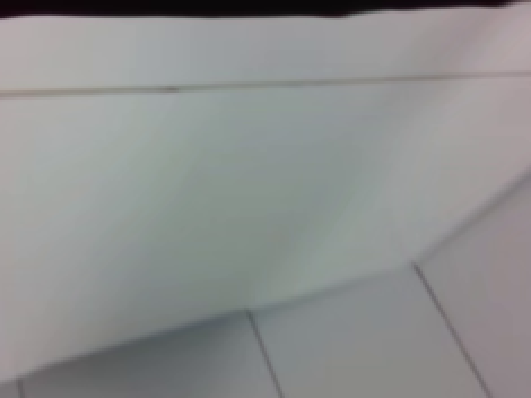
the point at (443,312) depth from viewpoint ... 113.0 centimetres.
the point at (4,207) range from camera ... 45.6 centimetres.
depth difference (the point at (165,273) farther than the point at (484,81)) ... 12.0 centimetres.
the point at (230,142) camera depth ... 49.9 centimetres.
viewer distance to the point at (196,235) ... 64.4 centimetres.
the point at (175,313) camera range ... 86.8 centimetres.
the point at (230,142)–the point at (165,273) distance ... 27.4 centimetres.
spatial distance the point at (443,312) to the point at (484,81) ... 66.1 centimetres.
